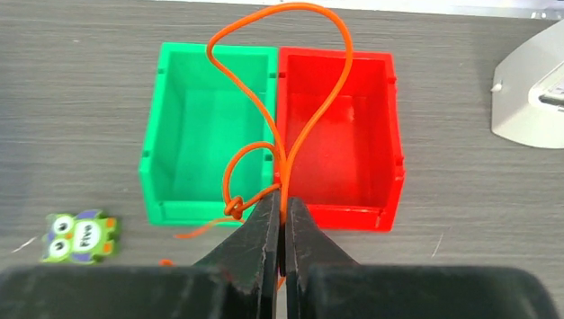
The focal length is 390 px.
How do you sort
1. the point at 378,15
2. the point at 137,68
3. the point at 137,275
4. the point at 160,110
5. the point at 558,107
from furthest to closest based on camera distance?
1. the point at 378,15
2. the point at 137,68
3. the point at 558,107
4. the point at 160,110
5. the point at 137,275

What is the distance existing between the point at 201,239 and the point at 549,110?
15.46 inches

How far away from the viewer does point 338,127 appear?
1.512 feet

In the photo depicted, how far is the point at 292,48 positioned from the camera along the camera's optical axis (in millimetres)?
405

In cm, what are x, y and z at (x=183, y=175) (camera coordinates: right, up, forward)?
(-10.8, -1.8, 43.3)

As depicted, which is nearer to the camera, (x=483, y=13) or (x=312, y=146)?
(x=312, y=146)

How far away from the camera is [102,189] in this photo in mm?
429

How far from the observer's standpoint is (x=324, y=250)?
91 mm

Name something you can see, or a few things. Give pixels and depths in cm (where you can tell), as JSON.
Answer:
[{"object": "single orange strand", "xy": [339, 33]}, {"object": "red bin", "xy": [357, 212], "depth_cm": 38.0}, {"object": "green bin", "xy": [211, 209], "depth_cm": 37.7}]

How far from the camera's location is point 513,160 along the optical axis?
1.481ft

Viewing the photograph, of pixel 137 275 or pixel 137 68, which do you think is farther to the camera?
pixel 137 68

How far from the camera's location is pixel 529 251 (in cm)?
41.4

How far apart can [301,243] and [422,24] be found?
508 mm

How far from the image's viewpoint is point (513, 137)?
453 millimetres

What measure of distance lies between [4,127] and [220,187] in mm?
265

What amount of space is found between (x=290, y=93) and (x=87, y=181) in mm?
250

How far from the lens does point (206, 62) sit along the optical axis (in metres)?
0.42

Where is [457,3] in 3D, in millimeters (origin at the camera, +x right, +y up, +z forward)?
(246, 220, 538)
